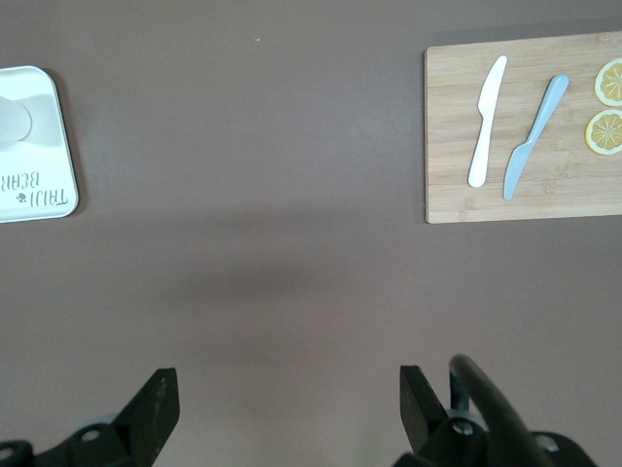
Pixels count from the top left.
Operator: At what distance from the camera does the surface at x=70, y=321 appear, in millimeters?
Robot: Approximately 617 millimeters.
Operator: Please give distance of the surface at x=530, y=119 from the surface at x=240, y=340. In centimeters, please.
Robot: Roughly 53.4 centimeters in a straight line.
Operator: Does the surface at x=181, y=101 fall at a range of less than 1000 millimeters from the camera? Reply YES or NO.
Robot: YES
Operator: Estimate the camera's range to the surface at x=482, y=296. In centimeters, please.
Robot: The surface at x=482, y=296 sits about 56.6 centimeters away.
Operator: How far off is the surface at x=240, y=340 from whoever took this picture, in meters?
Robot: It's roughly 0.604 meters from the lens.
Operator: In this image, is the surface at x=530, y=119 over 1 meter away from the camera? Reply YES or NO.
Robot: NO
